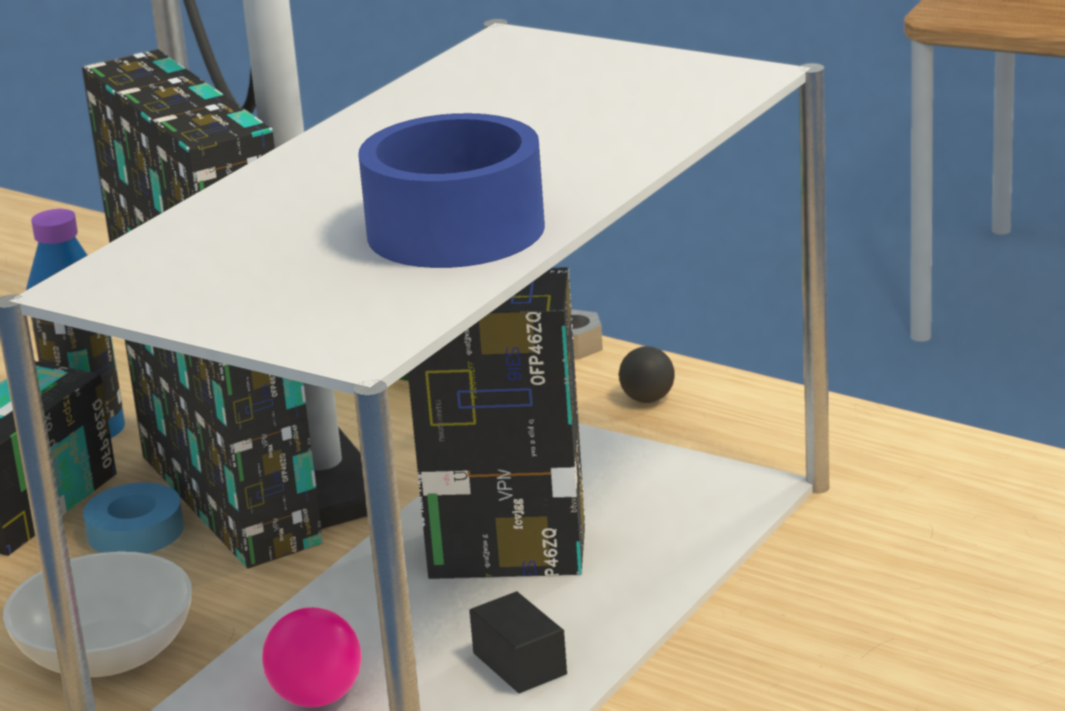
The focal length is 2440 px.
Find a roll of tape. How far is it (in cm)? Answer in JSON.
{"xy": [452, 202], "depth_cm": 123.0}
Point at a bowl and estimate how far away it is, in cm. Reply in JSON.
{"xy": [111, 611], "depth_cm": 150.9}
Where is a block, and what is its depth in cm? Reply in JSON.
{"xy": [518, 642], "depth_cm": 139.1}
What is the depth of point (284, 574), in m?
1.55
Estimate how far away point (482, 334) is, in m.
1.44
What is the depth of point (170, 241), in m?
1.30
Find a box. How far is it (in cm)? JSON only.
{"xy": [502, 442], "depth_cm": 147.3}
